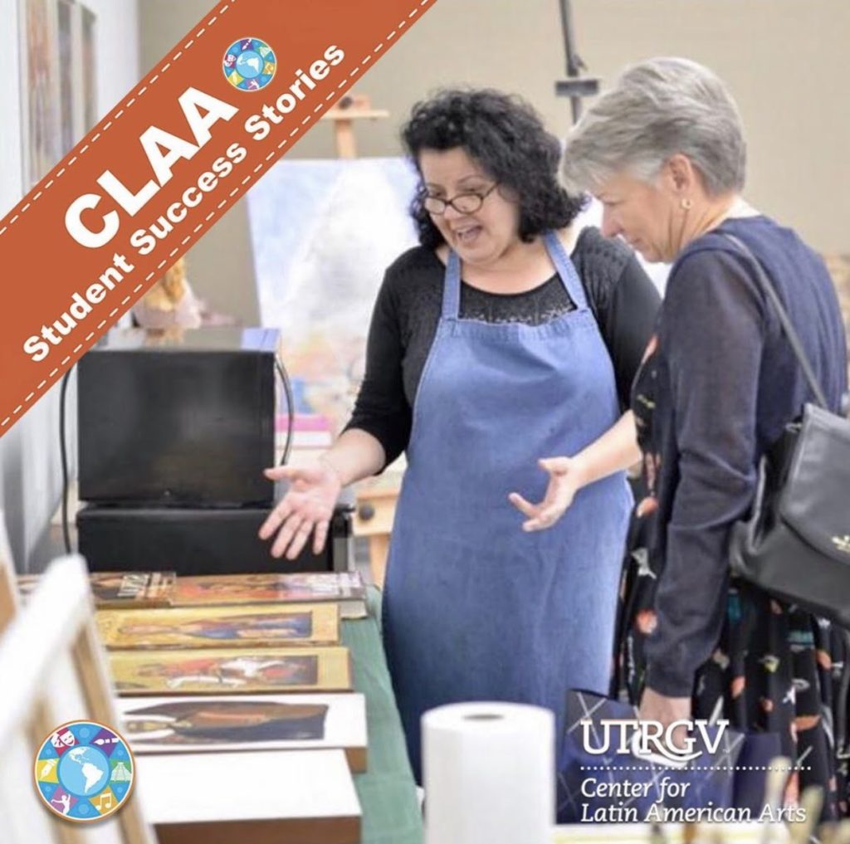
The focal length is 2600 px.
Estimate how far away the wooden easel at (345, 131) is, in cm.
777.6
